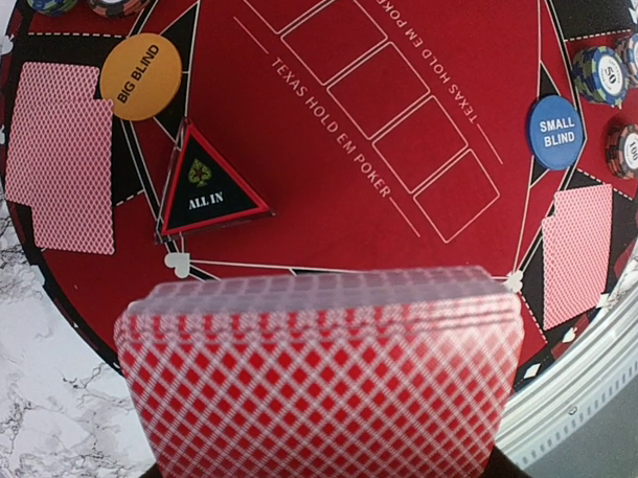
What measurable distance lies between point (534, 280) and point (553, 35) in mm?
168

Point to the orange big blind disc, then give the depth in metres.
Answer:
(139, 76), 0.158 metres

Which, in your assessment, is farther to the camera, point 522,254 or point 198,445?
point 522,254

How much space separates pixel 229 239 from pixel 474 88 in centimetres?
16.2

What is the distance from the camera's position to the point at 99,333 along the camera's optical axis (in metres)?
0.196

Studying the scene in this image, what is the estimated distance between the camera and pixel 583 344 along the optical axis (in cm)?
23.7

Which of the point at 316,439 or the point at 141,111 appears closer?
the point at 316,439

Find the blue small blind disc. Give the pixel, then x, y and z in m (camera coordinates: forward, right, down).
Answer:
[557, 132], at (0.182, 0.151, -0.068)

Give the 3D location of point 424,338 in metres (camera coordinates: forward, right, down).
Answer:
(0.046, 0.014, 0.014)

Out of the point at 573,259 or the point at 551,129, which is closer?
the point at 551,129

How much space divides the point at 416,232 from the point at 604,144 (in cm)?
16.2

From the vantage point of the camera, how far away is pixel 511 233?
0.656 feet

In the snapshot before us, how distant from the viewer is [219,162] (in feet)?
0.567

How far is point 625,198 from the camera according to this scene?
0.660 feet

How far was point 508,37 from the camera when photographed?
0.554 feet

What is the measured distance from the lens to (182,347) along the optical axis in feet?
0.144

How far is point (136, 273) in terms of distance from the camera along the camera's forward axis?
0.616ft

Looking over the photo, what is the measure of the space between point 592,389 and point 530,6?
1.117 feet

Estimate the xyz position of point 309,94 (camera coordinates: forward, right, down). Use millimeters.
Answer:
(172, -5, -74)
